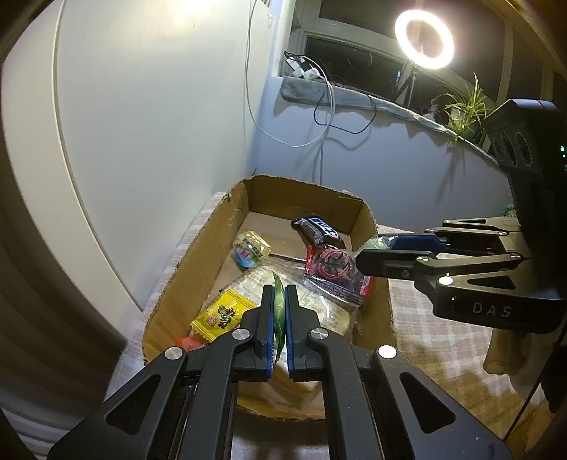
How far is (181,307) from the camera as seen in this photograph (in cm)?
15.5

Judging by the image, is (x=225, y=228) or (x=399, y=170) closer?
(x=225, y=228)

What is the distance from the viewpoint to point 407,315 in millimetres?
213

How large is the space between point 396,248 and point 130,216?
21.8 cm

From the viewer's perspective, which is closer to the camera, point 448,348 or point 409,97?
point 448,348

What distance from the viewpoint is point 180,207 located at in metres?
0.257

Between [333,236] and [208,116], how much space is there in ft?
0.768

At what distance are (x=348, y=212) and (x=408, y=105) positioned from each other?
645 mm

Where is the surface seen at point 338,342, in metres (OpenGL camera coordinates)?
(0.021, -0.039, -0.070)

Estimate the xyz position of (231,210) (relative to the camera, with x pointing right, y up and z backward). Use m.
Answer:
(-0.056, 0.029, -0.250)

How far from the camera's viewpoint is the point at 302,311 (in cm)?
9.3

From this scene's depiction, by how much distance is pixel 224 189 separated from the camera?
424 mm

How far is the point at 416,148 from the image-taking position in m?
0.575

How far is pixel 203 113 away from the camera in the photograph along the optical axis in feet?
0.796

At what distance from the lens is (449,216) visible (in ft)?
2.288

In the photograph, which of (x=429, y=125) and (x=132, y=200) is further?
(x=429, y=125)

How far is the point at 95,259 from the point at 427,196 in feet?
2.943
